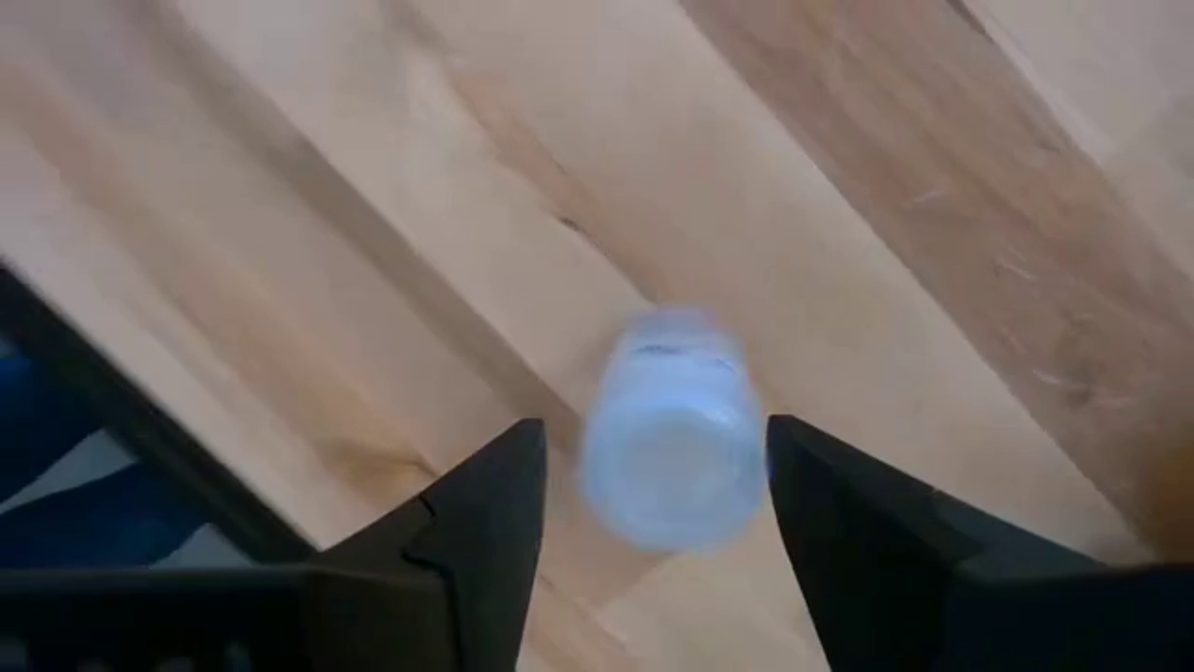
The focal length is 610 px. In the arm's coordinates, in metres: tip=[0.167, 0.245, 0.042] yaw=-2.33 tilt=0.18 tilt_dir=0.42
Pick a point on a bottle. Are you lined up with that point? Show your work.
Bottle: at (674, 463)
Spot straight below the gripper: (668, 434)
Gap right in the image ~ 0.001 m
Gap up in the image ~ -0.006 m
Image right, in the arm's axes = (cos(yaw), sin(yaw)) = (cos(-2.33), sin(-2.33)) = (-0.688, -0.725)
Image up, in the arm's axes = (-sin(yaw), cos(yaw)) = (0.725, -0.688)
Move = gap right * image right + gap up * image up = 0.001 * (-0.688, -0.725) + (-0.006) * (0.725, -0.688) = (-0.005, 0.003) m
New position = tip + move = (0.167, 0.245) + (-0.005, 0.003) = (0.162, 0.248) m
Distance to move = sqrt((-0.005)**2 + 0.003**2) = 0.006 m
Lined up (within 0.02 m)? 0.006 < 0.02, so yes
